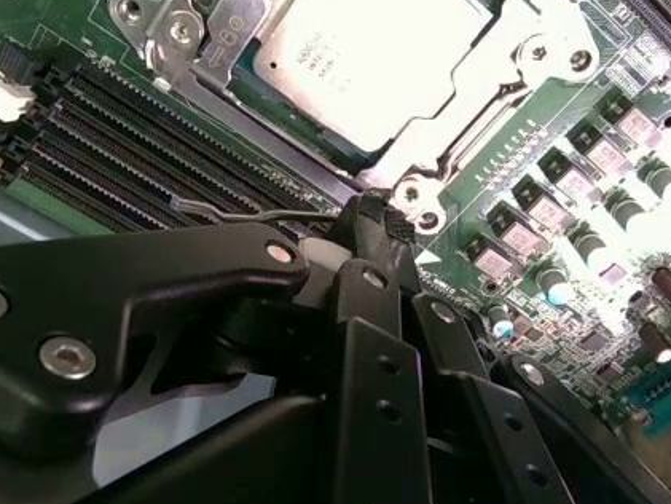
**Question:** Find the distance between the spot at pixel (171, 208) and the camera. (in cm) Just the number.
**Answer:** 17.2

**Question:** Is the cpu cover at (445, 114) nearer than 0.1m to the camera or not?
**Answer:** no

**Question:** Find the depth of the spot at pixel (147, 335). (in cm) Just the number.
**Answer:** 9.4

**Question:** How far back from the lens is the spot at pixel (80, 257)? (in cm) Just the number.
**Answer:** 8.7

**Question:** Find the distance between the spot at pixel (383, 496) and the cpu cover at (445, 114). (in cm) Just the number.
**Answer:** 10.9

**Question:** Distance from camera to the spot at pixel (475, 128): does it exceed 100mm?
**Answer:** yes

